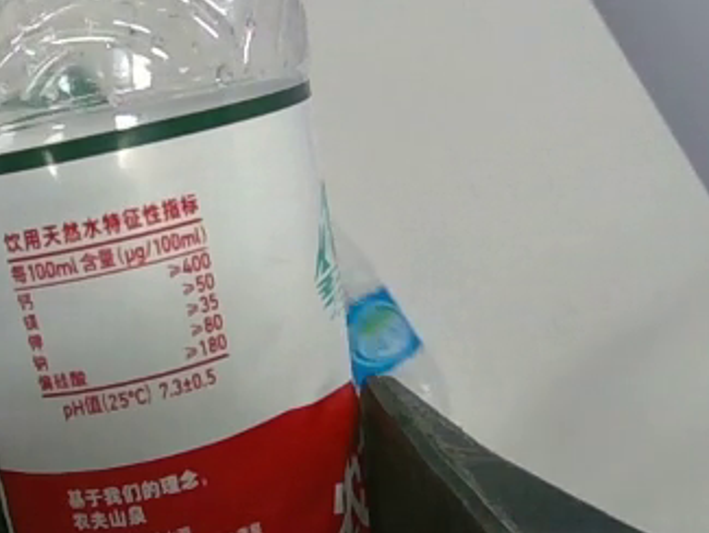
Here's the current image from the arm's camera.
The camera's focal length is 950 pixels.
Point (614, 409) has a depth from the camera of 65.8cm.
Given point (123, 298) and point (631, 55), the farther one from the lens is point (631, 55).
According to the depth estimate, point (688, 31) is 78.3cm from the camera.
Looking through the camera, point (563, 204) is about 69.8cm away.
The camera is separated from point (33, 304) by 10.1cm.
